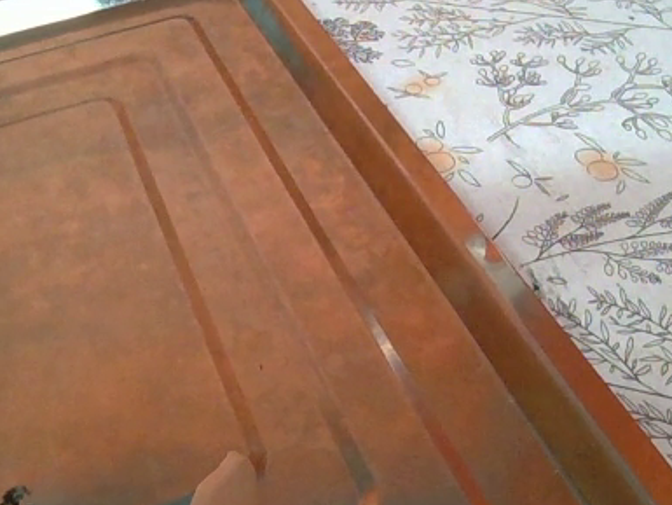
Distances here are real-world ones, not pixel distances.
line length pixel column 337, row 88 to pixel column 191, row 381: 126 millimetres
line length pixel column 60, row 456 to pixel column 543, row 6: 267 millimetres
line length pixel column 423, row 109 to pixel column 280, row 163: 61 millimetres
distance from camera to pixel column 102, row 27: 310 millimetres
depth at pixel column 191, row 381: 186 millimetres
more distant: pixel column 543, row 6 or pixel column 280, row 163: pixel column 543, row 6
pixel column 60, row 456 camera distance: 172 millimetres
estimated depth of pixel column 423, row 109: 263 millimetres
